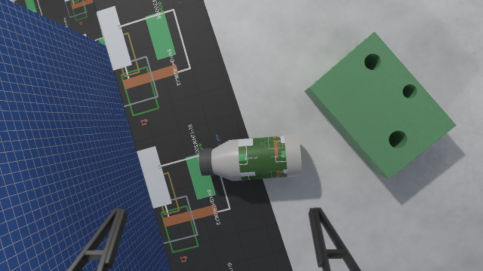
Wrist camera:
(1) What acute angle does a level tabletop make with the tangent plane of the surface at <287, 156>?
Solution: 5°
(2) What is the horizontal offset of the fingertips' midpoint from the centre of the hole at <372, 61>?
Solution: 16.2 centimetres
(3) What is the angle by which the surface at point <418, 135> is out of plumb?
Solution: 90°
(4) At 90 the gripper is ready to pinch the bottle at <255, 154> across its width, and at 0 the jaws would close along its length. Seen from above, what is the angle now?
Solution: 5°
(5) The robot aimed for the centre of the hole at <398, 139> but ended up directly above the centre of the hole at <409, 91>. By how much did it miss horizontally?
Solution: 5.0 centimetres
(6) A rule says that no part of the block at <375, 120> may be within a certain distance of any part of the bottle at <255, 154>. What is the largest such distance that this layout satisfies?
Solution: 4.0 centimetres
